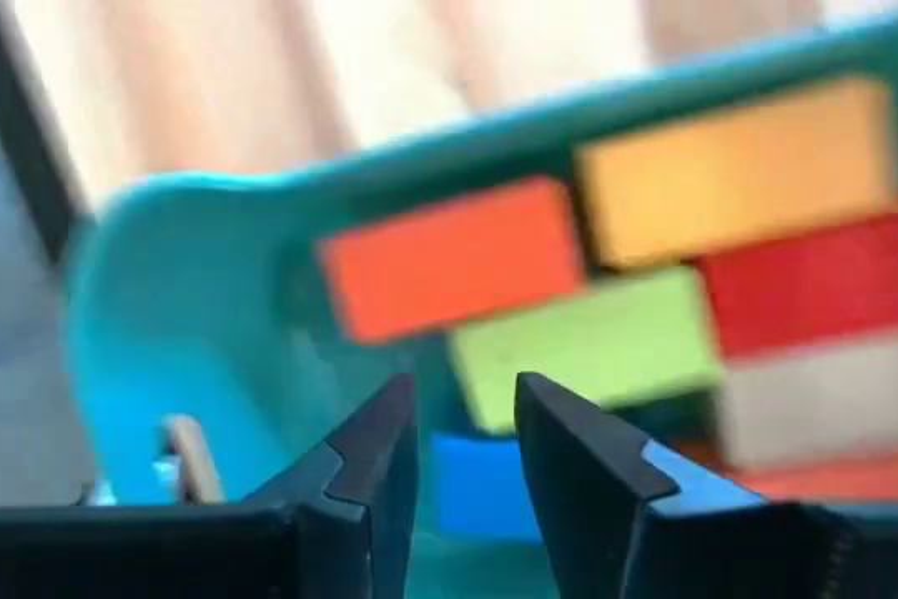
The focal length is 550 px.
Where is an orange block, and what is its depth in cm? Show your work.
Position in the image: (446, 257)
Endpoints: (443, 202), (475, 315)
Size in the image = √((475 - 443)² + (315 - 202)²) = 117 px
Real size ≈ 2.8 cm
Distance from the camera = focal length · real size / size in the image = 550 · 2.8 / 117 = 13.2 cm
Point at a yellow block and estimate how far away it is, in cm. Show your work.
Position in the image: (739, 167)
Endpoints: (724, 108), (755, 241)
Size in the image = √((755 - 724)² + (241 - 108)²) = 137 px
Real size ≈ 3.1 cm
Distance from the camera = focal length · real size / size in the image = 550 · 3.1 / 137 = 12.4 cm
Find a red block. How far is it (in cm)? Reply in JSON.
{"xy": [832, 273], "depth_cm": 12.6}
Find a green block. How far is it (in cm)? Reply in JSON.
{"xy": [581, 350], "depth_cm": 13.8}
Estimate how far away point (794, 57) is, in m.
0.12
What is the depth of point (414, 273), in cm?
13.1
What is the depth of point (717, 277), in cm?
13.0
